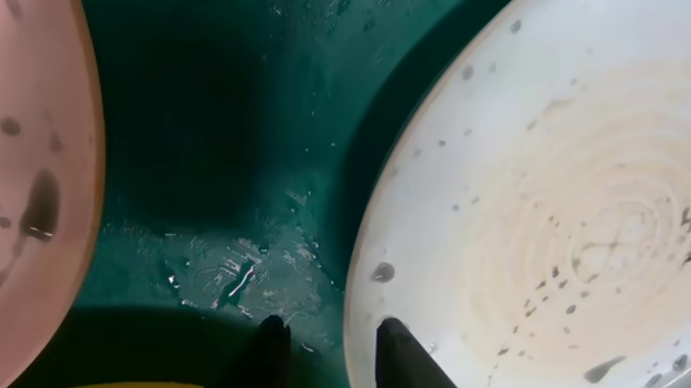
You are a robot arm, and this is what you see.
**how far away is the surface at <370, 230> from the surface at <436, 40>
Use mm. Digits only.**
51

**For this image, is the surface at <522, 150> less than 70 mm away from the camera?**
no

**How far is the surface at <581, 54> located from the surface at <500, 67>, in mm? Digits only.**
23

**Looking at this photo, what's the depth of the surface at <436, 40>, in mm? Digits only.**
102

